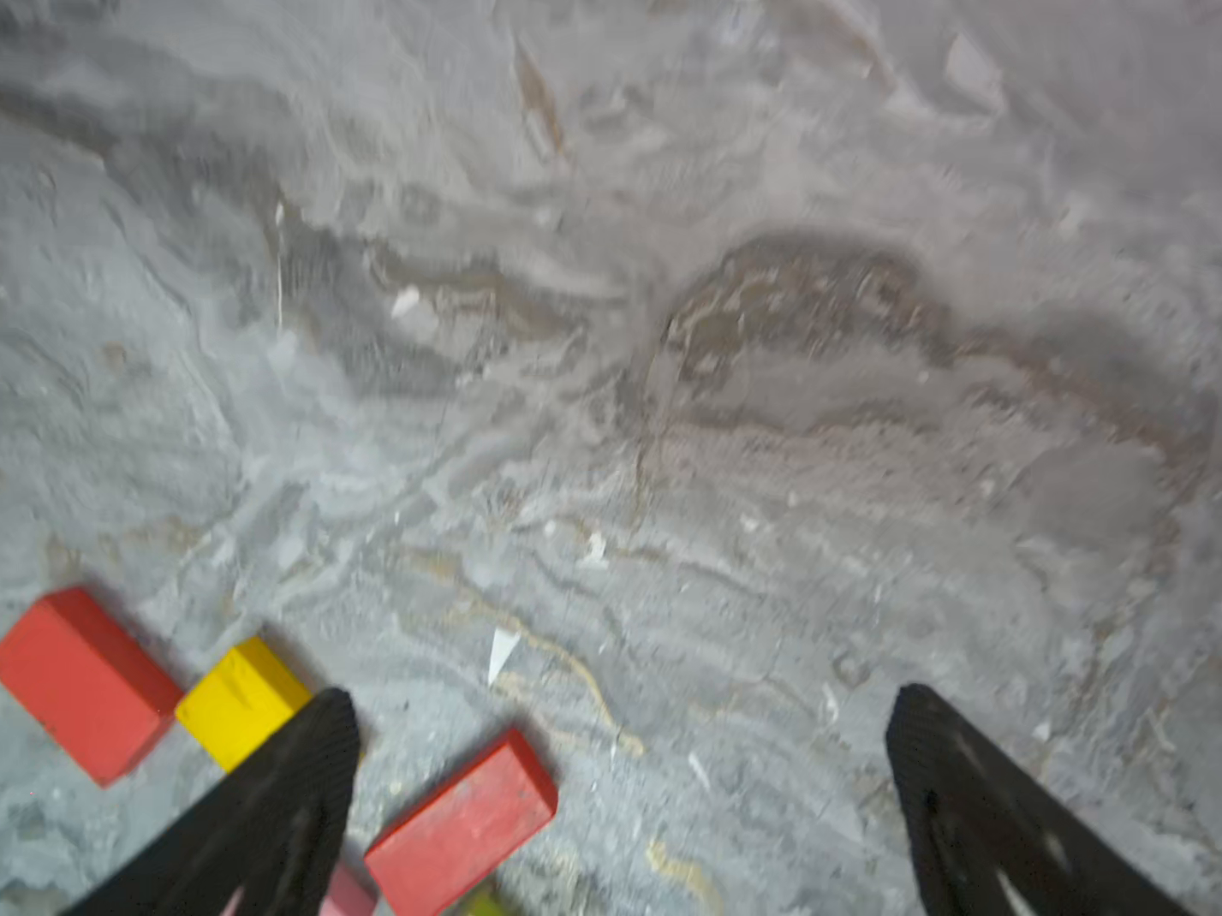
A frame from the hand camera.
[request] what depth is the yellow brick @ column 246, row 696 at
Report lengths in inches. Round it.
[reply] That's 8 inches.
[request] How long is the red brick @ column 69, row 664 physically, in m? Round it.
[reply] About 0.06 metres.
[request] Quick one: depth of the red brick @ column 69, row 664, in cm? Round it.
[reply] I'd say 20 centimetres.
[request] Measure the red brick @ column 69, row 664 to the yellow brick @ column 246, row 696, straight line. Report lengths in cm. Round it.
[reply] approx 6 centimetres
